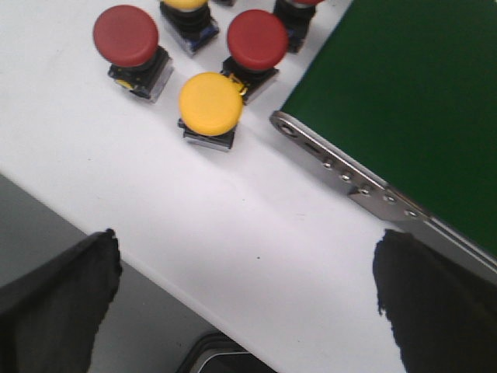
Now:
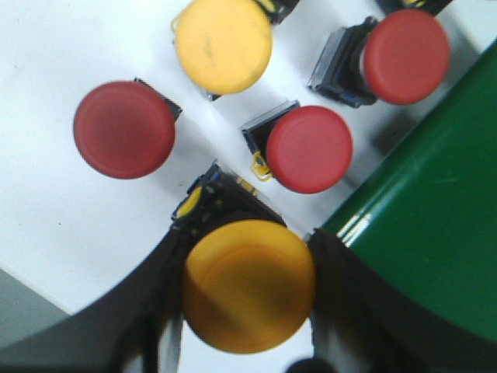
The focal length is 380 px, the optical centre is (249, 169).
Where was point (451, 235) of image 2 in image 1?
[380, 96]
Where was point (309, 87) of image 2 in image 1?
hidden
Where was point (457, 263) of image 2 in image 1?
[392, 117]
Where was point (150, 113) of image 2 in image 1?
[141, 21]
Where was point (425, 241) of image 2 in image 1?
[360, 102]
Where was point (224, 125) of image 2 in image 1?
hidden
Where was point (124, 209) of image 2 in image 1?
[137, 146]
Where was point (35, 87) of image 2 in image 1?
[70, 63]
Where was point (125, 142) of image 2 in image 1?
[126, 40]
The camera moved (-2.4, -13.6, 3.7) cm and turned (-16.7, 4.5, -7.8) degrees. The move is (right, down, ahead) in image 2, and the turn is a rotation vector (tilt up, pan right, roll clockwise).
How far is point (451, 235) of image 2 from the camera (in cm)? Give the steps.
Same point in image 1: (380, 96)
Lens distortion: small
With the camera's turn undone = (380, 96) rotated by (16.7, -4.5, 7.8) degrees = (375, -7)
Shift in y = -7 − 235 = -242 px
Pixels from centre = -7 − 169 = -176 px
Depth = (focal length × move down − pixels from centre × move ahead) ÷ shift = (380 × (-13.6) − (-176) × 3.7) ÷ (-242) = (-5168 − (-651.2)) ÷ (-242) = -4516.8 ÷ (-242) = 18.7 cm
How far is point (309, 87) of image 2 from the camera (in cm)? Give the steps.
Same point in image 1: hidden, so can't triangulate
Estimated depth ≈ 23.1 cm
